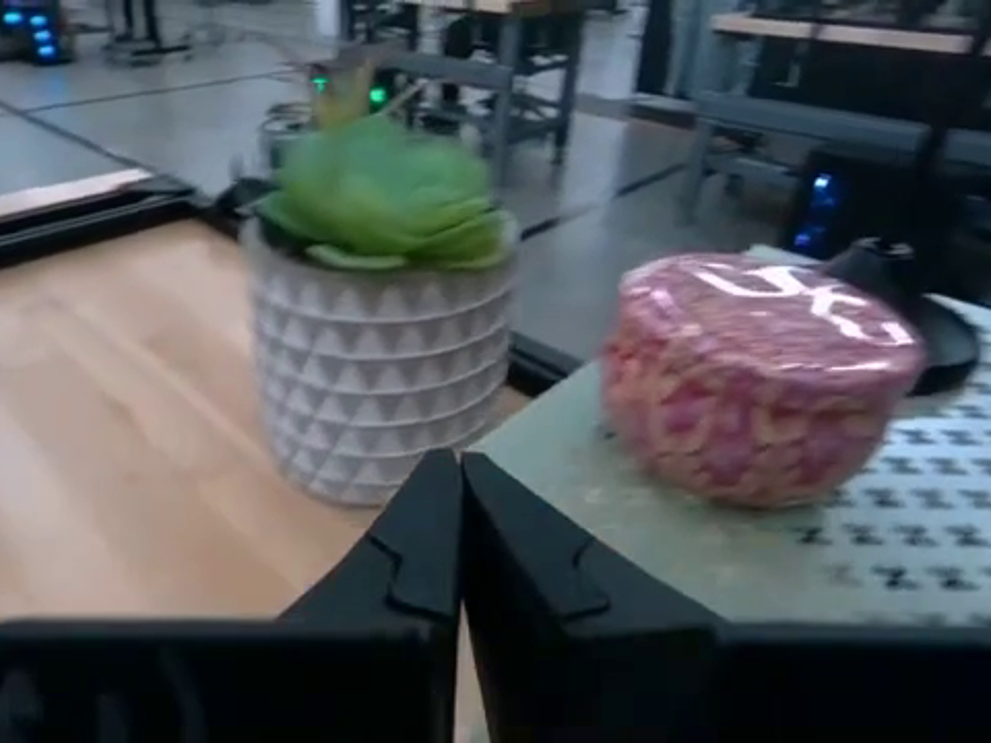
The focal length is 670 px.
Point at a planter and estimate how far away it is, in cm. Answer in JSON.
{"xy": [382, 343], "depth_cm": 28.2}
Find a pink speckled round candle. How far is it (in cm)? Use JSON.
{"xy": [762, 362], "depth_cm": 12.9}
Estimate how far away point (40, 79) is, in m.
5.011
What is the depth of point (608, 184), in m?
3.363
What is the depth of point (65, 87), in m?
4.773
